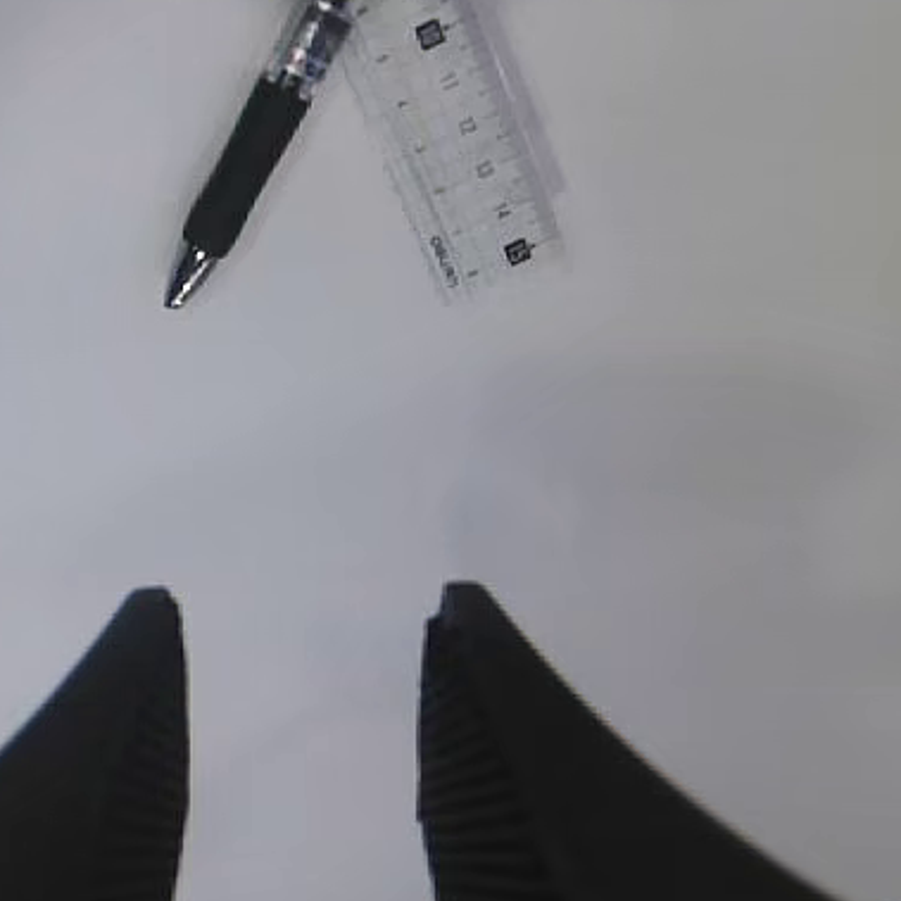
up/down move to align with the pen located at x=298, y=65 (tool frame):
Up by 33 millimeters
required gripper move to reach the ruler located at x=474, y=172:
Right by 40 millimeters / up by 10 millimeters / forward by 142 millimeters
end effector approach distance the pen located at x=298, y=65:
142 millimeters
